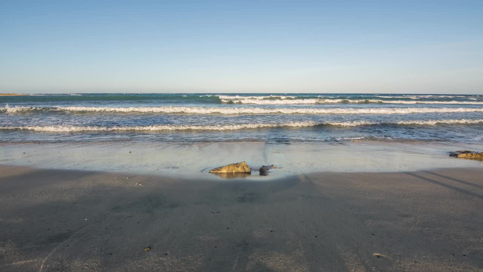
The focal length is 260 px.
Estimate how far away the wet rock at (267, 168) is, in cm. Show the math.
Edge pixels: (259, 174), (273, 164)
True size ≈ 35.2 cm
Apparent size = √((273 − 259)² + (174 − 164)²) = 17 px
Depth = focal length × true size ÷ apparent size = 260 × 35.2 ÷ 17 = 538.4 cm
